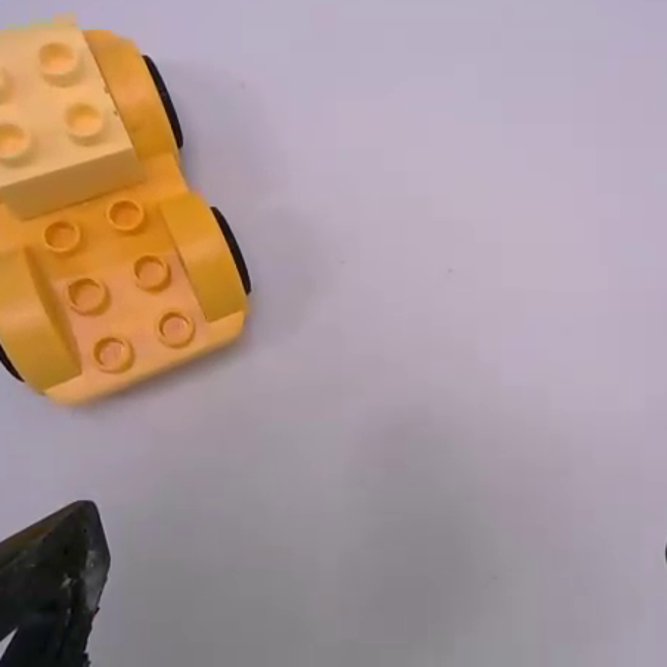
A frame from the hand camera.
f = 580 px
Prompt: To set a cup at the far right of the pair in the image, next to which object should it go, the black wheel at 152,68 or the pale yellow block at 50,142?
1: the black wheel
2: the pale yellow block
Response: 1

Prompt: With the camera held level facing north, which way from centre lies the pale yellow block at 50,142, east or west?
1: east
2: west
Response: 2

